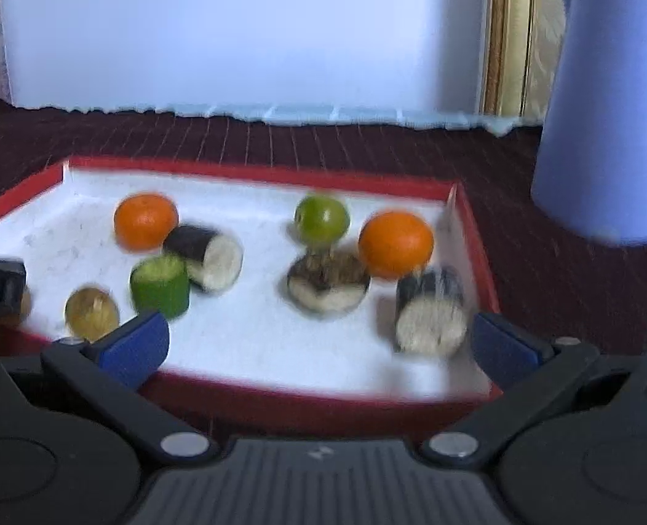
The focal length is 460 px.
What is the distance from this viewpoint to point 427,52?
2.518 feet

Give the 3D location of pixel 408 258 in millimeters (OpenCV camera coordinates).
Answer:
(45, -2, 243)

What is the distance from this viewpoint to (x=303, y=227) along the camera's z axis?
11.05 inches

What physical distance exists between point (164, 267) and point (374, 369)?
0.374ft

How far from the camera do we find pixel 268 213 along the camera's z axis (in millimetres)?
326

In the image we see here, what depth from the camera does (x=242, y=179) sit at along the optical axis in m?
0.32

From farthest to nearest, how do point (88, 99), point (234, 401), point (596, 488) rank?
1. point (88, 99)
2. point (234, 401)
3. point (596, 488)

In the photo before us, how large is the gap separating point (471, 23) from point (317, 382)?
29.91 inches

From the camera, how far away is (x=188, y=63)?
87.4cm

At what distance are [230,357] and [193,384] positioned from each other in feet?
0.17

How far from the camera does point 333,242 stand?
28.5 cm

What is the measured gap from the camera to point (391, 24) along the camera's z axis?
0.75 m

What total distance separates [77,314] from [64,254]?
0.344 feet

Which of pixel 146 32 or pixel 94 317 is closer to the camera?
pixel 94 317

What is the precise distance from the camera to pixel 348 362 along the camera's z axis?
8.20 inches

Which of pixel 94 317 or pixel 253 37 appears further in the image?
pixel 253 37

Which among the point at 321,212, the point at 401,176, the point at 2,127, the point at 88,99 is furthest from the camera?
the point at 88,99

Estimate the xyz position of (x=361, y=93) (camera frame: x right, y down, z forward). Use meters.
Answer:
(0.074, -0.326, 0.839)

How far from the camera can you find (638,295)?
0.24 m

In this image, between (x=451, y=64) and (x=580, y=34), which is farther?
(x=451, y=64)

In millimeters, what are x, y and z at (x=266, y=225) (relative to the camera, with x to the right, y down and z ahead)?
(-39, -26, 314)

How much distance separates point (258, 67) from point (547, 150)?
2.202 feet

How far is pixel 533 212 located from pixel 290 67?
0.65m
